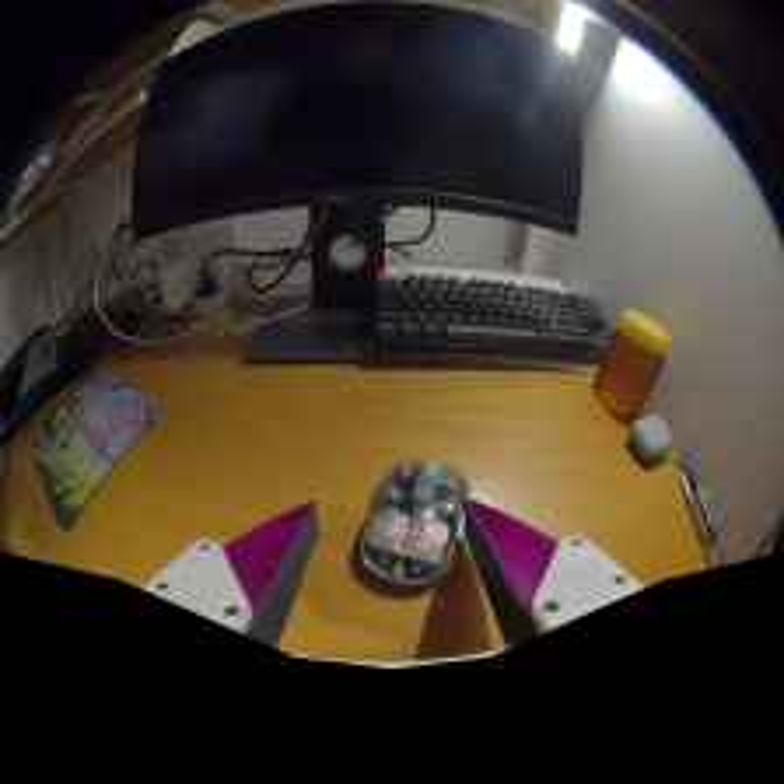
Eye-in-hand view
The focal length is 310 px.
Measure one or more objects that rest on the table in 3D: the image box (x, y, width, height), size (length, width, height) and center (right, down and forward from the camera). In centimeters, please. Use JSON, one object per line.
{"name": "transparent computer mouse", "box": [360, 458, 109, 126], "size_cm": [6.9, 5.3, 5.6], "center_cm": [1.3, 8.6, 17.3]}

